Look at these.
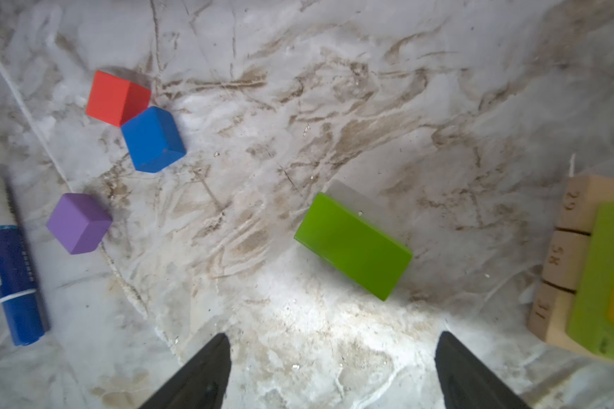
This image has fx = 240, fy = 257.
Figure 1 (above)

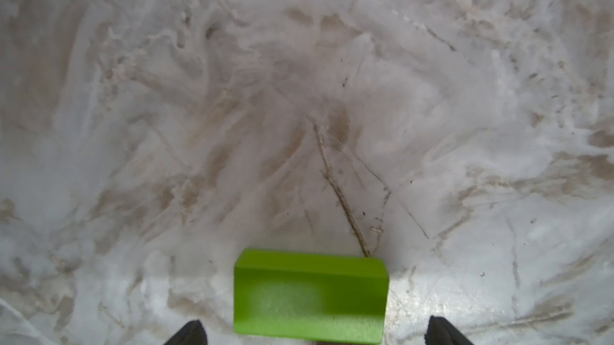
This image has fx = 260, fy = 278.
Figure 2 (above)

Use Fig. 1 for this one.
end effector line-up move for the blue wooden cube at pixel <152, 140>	Left by 0.115 metres, up by 0.056 metres
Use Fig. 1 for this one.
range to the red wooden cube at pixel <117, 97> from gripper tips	0.197 metres
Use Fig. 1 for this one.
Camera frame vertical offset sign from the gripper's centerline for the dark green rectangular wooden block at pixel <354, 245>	Up
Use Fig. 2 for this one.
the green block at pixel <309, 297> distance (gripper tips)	0.014 metres
